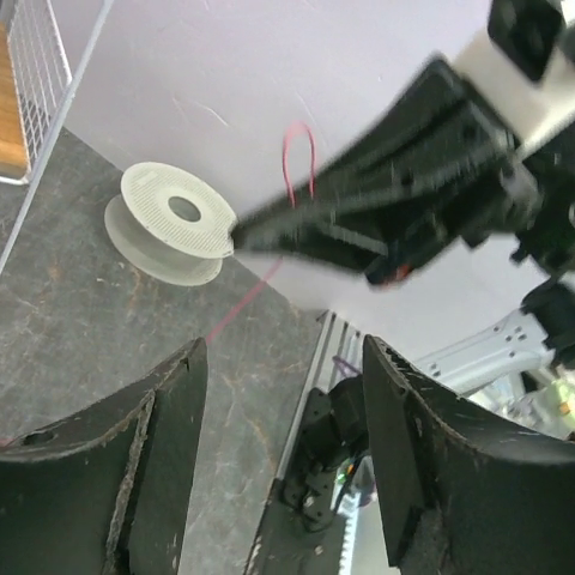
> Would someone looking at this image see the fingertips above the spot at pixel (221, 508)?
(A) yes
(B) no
(A) yes
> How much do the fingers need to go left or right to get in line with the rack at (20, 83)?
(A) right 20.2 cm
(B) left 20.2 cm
(B) left 20.2 cm
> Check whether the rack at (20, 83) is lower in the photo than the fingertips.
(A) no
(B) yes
(A) no
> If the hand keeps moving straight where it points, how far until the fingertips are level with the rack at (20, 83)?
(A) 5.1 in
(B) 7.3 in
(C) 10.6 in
(C) 10.6 in
